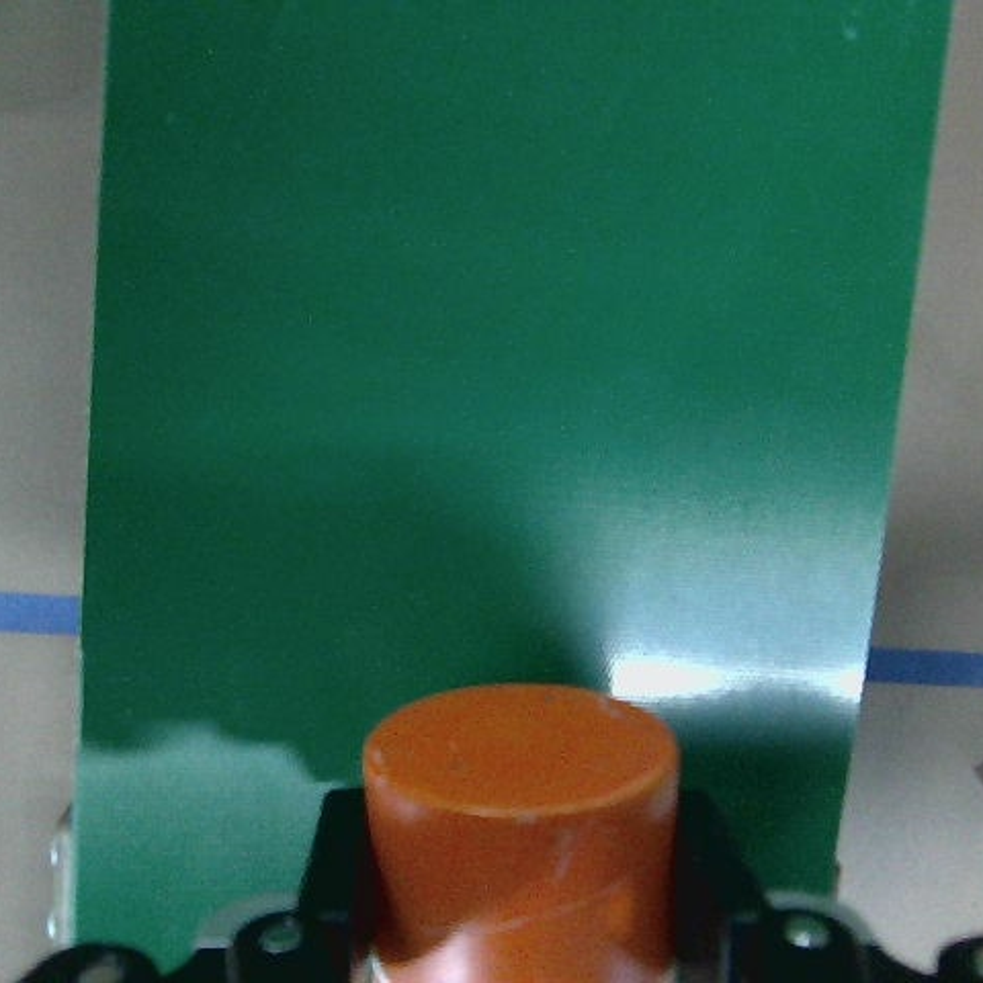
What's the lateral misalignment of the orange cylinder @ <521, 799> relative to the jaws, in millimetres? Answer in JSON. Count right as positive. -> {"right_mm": -3}
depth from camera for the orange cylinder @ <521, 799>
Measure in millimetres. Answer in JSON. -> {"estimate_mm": 125}
